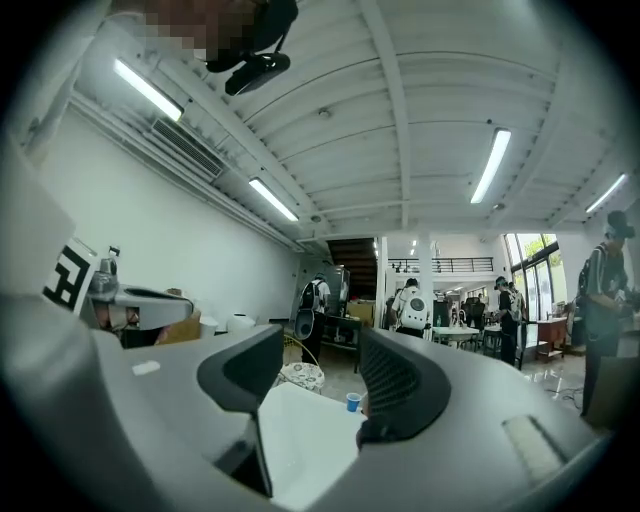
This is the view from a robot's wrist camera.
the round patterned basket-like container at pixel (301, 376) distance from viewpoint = 1.00 m.
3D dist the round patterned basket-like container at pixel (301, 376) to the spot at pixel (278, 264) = 3.42 m.
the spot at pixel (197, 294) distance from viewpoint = 2.22 m.
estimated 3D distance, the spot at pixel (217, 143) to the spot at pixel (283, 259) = 3.29 m.
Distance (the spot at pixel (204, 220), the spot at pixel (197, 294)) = 1.38 m.
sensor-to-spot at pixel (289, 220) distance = 3.55 m.
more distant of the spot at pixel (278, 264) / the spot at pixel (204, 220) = The spot at pixel (278, 264).
